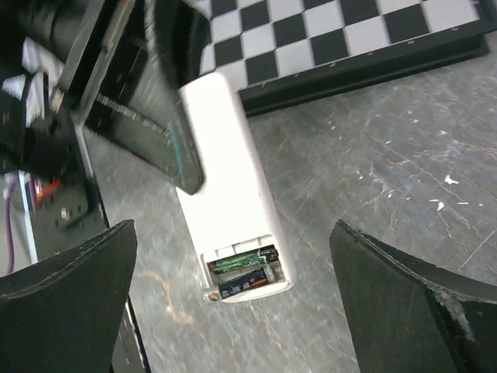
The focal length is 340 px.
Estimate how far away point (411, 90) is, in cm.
33.1
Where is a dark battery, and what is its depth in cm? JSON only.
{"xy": [259, 277], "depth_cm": 19.0}
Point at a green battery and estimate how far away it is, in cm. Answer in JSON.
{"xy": [264, 256], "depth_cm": 19.0}
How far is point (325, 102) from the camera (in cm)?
36.0
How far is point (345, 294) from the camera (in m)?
0.128
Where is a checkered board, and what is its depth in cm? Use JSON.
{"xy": [280, 39], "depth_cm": 35.6}
